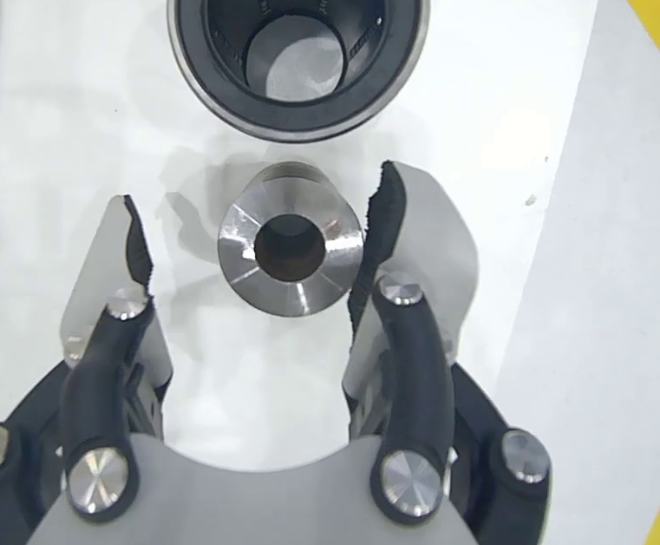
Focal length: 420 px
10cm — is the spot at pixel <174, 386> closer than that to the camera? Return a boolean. False
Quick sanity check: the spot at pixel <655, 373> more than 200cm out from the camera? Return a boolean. False
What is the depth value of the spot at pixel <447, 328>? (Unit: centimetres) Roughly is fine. About 10cm
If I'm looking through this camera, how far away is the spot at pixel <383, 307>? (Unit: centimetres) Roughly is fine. About 9cm
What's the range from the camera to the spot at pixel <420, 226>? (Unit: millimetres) About 98mm
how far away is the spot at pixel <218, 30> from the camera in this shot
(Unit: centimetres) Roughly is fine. About 8cm
